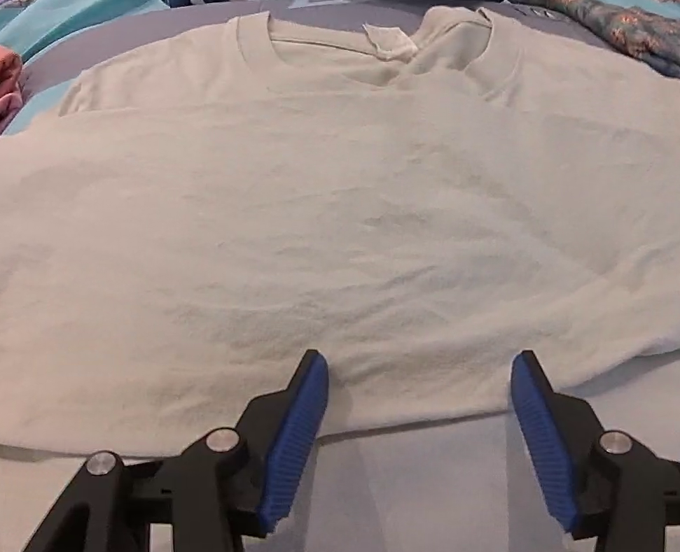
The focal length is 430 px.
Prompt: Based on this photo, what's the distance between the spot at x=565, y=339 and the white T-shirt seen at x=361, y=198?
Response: Approx. 9.1 centimetres.

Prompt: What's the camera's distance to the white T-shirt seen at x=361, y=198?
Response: Approx. 16.1 centimetres.

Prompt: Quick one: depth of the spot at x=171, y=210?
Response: Approx. 16.0 centimetres.

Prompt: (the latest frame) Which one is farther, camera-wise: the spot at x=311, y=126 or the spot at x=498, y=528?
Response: The spot at x=311, y=126.

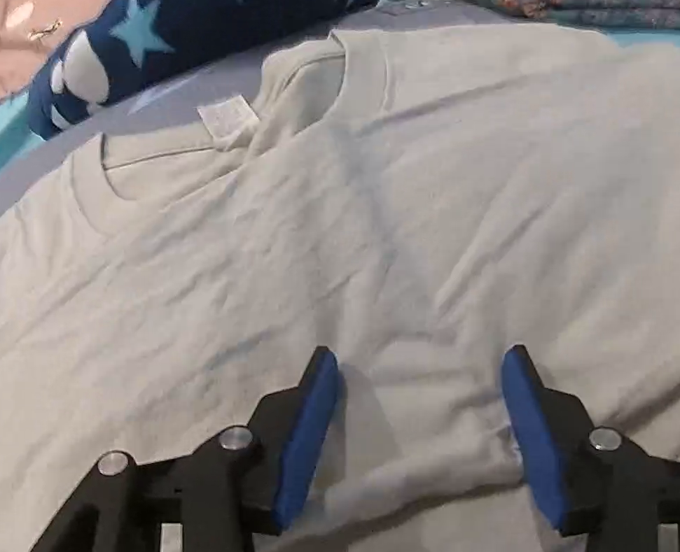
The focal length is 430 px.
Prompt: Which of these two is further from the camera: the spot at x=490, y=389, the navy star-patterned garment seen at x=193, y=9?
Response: The navy star-patterned garment seen at x=193, y=9.

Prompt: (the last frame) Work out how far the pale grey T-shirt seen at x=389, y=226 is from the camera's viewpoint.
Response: Approx. 14.1 centimetres.

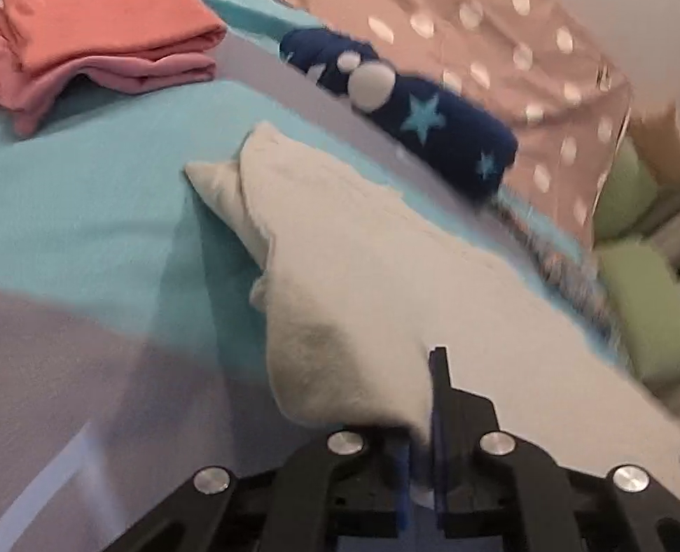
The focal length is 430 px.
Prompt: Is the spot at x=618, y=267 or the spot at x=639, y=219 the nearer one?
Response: The spot at x=618, y=267.

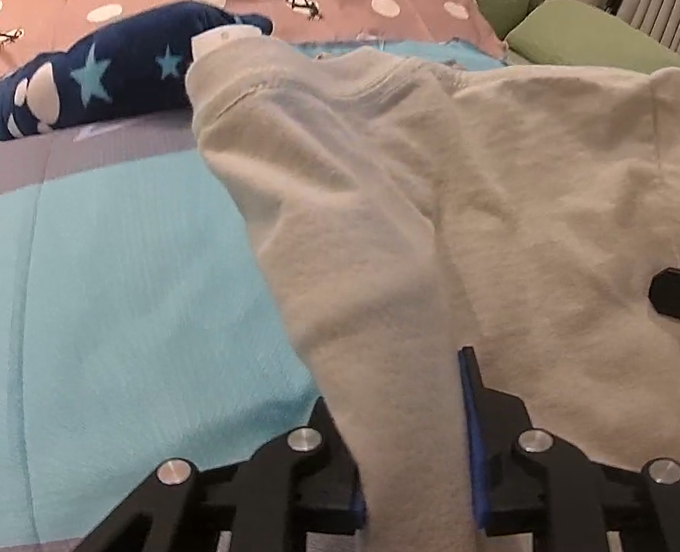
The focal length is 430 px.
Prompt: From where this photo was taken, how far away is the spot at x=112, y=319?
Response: Approx. 20.6 centimetres.

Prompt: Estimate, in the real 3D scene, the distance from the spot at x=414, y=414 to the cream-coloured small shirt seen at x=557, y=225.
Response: Approx. 9.8 centimetres.

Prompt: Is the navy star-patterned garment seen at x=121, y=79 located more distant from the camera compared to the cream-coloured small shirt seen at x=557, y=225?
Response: Yes.

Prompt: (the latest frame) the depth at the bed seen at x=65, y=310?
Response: Approx. 20.4 centimetres.

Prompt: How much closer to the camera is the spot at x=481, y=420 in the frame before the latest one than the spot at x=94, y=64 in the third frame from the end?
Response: 18.8 centimetres.

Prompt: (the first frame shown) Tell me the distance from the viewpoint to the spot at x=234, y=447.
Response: Approx. 7.9 centimetres.

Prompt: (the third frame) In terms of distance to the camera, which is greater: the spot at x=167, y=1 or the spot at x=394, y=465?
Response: The spot at x=167, y=1.

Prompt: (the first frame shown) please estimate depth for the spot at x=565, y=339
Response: Approx. 12.9 centimetres.

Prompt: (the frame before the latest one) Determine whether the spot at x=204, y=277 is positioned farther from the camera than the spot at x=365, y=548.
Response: Yes.

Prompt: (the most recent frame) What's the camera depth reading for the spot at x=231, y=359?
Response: Approx. 20.2 centimetres.

